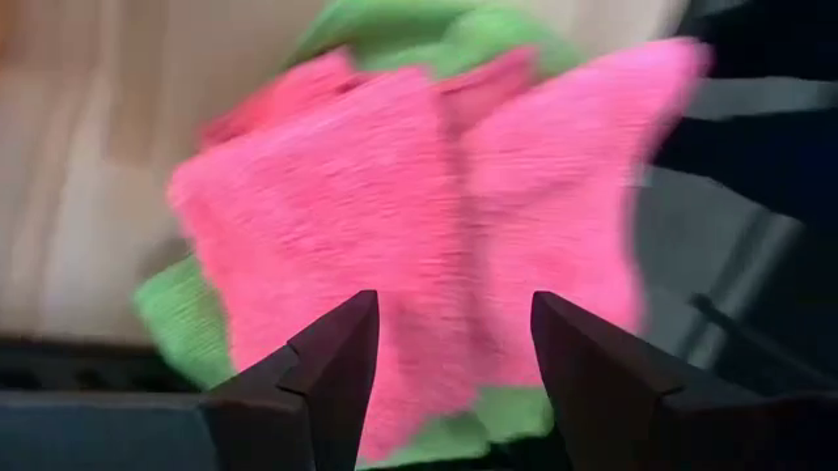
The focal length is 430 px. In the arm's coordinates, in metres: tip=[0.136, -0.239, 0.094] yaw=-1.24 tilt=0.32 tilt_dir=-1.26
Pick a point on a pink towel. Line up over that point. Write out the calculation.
Pink towel: pixel (419, 211)
Spot straight below the gripper: (416, 259)
Gap right in the image ≈ 0.001 m
Gap up in the image ≈ 0.016 m
Image right, in the arm's axes = (cos(yaw), sin(yaw)) = (cos(-1.24), sin(-1.24)) = (0.325, -0.946)
Image up, in the arm's axes = (-sin(yaw), cos(yaw)) = (0.946, 0.325)
Move = gap right × image right + gap up × image up = 0.001 × (0.325, -0.946) + 0.016 × (0.946, 0.325) = (0.015, 0.004) m
Target = tip + move = (0.136, -0.239) + (0.015, 0.004) = (0.151, -0.235) m
Length of the move = √(0.015² + 0.004²) = 0.016 m
Lined up before the move (within 0.02 m)? 0.016 < 0.02, so yes
